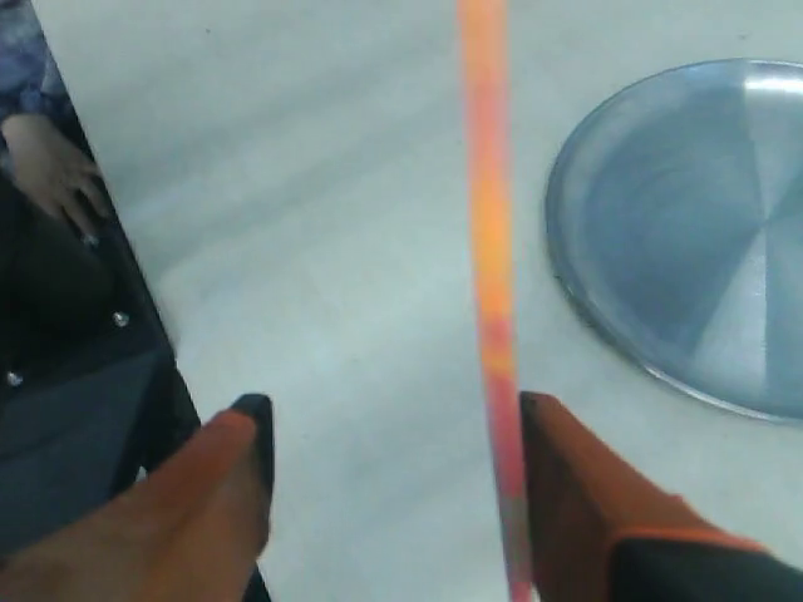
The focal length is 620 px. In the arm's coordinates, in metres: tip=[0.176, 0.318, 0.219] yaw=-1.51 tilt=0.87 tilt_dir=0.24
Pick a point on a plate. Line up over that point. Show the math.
Plate: at (704, 226)
Going straight down, the gripper lands at: (476, 547)
Gap right in the image ≈ 0.153 m
Gap up in the image ≈ 0.190 m
Image right, in the arm's axes = (cos(yaw), sin(yaw)) = (cos(-1.51), sin(-1.51)) = (0.061, -0.998)
Image up, in the arm's axes = (-sin(yaw), cos(yaw)) = (0.998, 0.061)
Move = gap right × image right + gap up × image up = 0.153 × (0.061, -0.998) + 0.190 × (0.998, 0.061) = (0.199, -0.141) m
New position = tip + move = (0.176, 0.318) + (0.199, -0.141) = (0.375, 0.177) m
Distance to move = √(0.199² + (-0.141)²) = 0.244 m
Lined up to begin with (within 0.02 m)? 0.244 ≥ 0.02, so no
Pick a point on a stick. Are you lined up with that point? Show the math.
Stick: at (488, 252)
Going straight down, the gripper lands at: (476, 547)
Gap right in the image ≈ 0.016 m
Gap up in the image ≈ 0.182 m
Image right, in the arm's axes = (cos(yaw), sin(yaw)) = (cos(-1.51), sin(-1.51)) = (0.061, -0.998)
Image up, in the arm's axes = (-sin(yaw), cos(yaw)) = (0.998, 0.061)
Move = gap right × image right + gap up × image up = 0.016 × (0.061, -0.998) + 0.182 × (0.998, 0.061) = (0.183, -0.005) m
New position = tip + move = (0.176, 0.318) + (0.183, -0.005) = (0.359, 0.313) m
Distance to move = √(0.183² + (-0.005)²) = 0.183 m
Lined up (within 0.02 m)? 0.183 ≥ 0.02, so no
